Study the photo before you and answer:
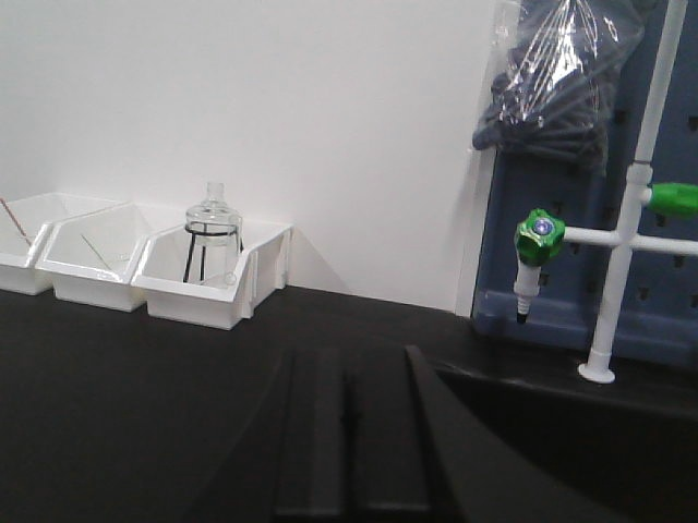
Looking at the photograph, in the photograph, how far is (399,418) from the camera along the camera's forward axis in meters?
0.089

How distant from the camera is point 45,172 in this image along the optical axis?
101.5cm

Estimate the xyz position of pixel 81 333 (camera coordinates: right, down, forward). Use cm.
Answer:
(-35.7, 11.8, 72.3)

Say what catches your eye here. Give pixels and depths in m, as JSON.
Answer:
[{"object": "green-tipped tap", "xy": [541, 239], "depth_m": 0.487}]

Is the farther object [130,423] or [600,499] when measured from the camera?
[600,499]

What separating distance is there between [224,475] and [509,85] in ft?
2.377

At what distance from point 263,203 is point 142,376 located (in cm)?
38.0

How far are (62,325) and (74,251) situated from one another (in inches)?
5.50

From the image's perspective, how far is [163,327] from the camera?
0.757 meters

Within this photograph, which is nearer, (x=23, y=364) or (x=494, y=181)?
(x=23, y=364)

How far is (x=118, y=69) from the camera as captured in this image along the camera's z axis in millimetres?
930

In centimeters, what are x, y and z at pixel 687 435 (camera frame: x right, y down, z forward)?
(38.6, 21.7, 61.8)

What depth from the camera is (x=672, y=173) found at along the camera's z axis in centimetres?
73.5

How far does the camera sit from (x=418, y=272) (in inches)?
34.87

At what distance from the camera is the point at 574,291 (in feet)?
2.639

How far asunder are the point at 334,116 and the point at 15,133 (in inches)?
24.29

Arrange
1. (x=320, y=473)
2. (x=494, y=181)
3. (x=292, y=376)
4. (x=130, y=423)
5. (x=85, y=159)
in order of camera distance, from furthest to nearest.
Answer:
(x=85, y=159) → (x=494, y=181) → (x=130, y=423) → (x=292, y=376) → (x=320, y=473)

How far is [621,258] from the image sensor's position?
0.649m
